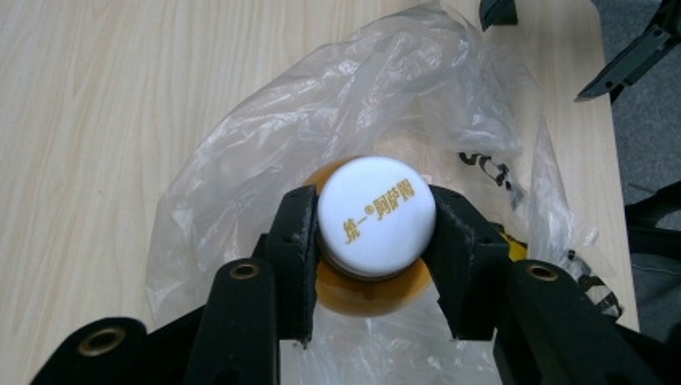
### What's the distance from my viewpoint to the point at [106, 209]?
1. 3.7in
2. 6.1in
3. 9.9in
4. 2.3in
3

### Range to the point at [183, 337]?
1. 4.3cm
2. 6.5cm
2

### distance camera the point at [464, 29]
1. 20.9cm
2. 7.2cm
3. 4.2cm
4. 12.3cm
1

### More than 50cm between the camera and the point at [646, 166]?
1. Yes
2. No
1

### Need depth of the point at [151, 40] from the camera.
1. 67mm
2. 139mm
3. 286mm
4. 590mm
3

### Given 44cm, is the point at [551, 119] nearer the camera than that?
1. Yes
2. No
1

